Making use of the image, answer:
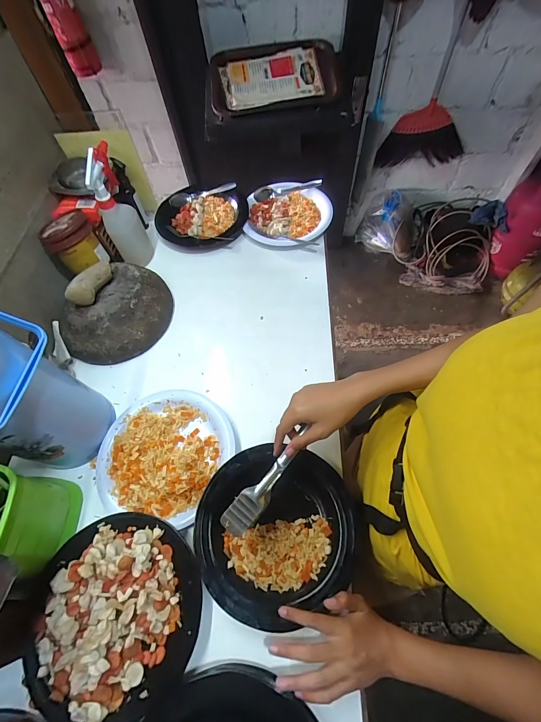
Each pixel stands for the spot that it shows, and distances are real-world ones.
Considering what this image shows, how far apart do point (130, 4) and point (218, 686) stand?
164.9 cm

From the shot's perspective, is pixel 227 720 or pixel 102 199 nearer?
pixel 227 720

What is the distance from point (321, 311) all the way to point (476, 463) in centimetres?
47.3

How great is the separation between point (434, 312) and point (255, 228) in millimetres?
1273

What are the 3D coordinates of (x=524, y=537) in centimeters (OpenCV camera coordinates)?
(14.1, 9.8, 17.5)

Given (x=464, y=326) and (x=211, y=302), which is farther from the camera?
(x=464, y=326)

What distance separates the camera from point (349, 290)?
1712 millimetres

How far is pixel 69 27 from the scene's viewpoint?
1022 millimetres

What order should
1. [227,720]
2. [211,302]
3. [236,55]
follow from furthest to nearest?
[236,55]
[211,302]
[227,720]

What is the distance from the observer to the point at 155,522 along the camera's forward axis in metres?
0.453

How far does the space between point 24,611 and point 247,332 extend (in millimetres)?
520

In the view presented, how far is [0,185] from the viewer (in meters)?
0.518

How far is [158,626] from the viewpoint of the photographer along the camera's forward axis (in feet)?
1.323

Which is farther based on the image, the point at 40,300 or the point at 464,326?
the point at 464,326

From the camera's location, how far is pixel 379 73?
45.05 inches

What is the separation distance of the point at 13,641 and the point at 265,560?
0.323 m

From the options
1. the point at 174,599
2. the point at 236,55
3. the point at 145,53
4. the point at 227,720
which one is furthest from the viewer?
the point at 145,53

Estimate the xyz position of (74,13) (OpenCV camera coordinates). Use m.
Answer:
(-0.620, -1.097, 0.996)

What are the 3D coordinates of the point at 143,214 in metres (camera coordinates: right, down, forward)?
(-0.312, -0.361, 0.776)

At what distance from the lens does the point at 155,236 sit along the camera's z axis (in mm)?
752

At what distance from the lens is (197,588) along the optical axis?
1.380ft

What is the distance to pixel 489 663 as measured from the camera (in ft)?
1.062

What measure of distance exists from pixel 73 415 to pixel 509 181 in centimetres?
200.3
